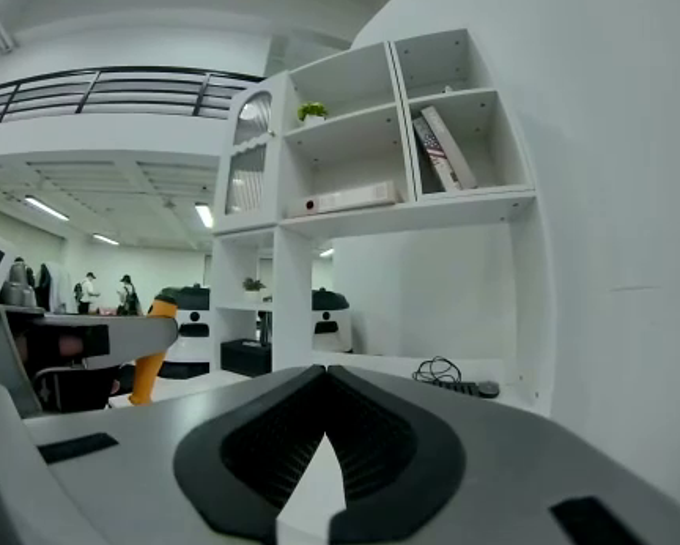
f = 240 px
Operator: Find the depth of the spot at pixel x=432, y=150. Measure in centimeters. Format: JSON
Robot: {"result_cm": 54.4}
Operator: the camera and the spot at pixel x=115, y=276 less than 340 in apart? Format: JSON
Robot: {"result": true}
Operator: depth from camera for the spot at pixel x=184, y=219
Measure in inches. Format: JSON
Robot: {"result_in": 126.7}
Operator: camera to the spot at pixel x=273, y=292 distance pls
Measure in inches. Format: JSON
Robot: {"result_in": 26.0}
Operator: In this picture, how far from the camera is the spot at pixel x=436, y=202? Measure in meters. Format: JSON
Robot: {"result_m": 0.516}
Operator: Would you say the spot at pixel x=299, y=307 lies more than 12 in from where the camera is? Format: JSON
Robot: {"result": true}
